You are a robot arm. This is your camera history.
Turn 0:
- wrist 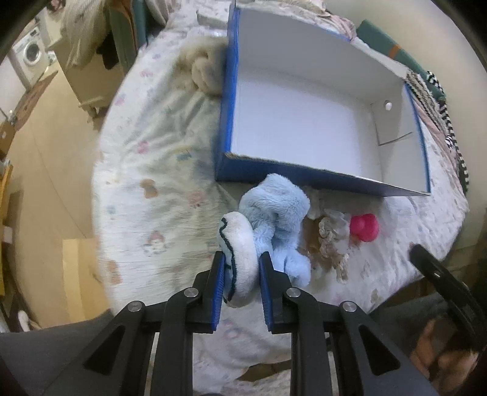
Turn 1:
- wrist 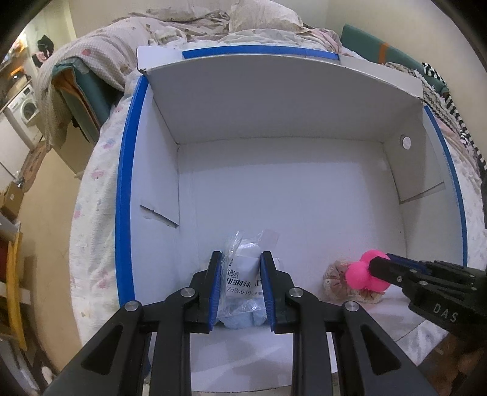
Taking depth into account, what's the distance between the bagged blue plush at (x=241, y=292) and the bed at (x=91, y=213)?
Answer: 24.2 centimeters
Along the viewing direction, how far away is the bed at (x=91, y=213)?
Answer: 21.1 centimeters
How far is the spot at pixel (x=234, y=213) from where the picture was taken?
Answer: 20.9 centimeters
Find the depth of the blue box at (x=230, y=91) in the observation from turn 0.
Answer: 14.0 centimeters
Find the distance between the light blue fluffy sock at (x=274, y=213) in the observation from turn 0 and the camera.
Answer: 12.1 centimeters
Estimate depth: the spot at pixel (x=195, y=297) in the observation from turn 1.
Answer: 7.6 centimeters
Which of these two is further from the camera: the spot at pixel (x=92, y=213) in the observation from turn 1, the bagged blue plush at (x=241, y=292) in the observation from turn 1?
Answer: The spot at pixel (x=92, y=213) in the observation from turn 1
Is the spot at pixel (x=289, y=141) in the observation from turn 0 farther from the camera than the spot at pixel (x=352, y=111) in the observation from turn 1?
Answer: Yes
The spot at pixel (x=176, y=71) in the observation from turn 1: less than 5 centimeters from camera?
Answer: No
